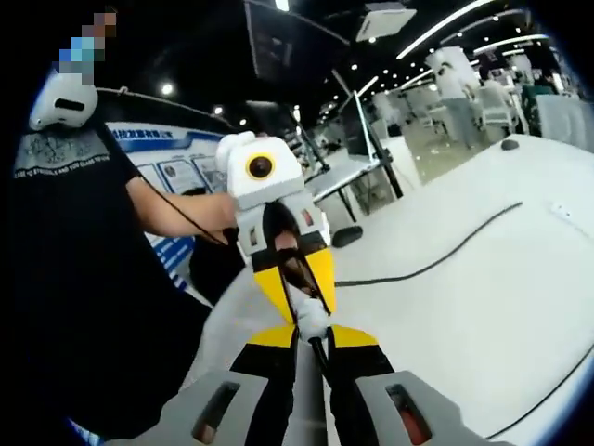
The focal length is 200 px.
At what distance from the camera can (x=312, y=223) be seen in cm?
17.9

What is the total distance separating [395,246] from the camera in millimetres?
430

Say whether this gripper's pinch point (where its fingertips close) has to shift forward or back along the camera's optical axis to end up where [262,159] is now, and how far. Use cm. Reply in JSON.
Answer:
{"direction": "forward", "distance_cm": 4.6}

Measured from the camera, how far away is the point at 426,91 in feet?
11.299

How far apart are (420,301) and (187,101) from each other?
3.041 meters

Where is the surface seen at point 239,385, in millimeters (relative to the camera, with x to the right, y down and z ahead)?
(-21, 49, 46)

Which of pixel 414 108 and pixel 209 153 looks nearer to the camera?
pixel 209 153

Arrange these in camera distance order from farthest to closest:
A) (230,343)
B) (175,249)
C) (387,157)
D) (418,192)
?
(175,249), (387,157), (418,192), (230,343)

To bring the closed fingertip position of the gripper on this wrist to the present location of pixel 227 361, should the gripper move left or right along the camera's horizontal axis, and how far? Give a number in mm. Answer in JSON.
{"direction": "left", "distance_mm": 120}

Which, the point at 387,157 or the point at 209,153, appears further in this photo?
the point at 209,153

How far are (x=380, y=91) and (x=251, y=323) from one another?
599.4cm

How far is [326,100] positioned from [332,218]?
4223 millimetres

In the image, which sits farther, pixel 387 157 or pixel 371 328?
pixel 387 157

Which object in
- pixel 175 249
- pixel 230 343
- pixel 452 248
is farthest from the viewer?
pixel 175 249

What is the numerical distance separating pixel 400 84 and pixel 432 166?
3442 millimetres

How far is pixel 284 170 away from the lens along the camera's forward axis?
0.178 metres

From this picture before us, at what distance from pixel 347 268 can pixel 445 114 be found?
13.239 ft

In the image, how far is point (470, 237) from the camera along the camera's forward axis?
11.92 inches

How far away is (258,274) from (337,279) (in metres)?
0.322

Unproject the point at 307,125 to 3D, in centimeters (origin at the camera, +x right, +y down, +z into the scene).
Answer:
(4.4, -280.0, 470.3)

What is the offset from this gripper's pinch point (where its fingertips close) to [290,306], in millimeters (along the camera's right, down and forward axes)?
(-16, -5, 14)

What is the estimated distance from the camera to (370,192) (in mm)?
2623

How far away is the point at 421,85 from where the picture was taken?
3439 millimetres

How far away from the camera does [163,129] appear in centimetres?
159.3

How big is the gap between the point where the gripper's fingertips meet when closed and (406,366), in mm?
190

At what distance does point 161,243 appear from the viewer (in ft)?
4.028

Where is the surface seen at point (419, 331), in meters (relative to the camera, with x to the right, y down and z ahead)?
(0.167, 0.148, 0.228)
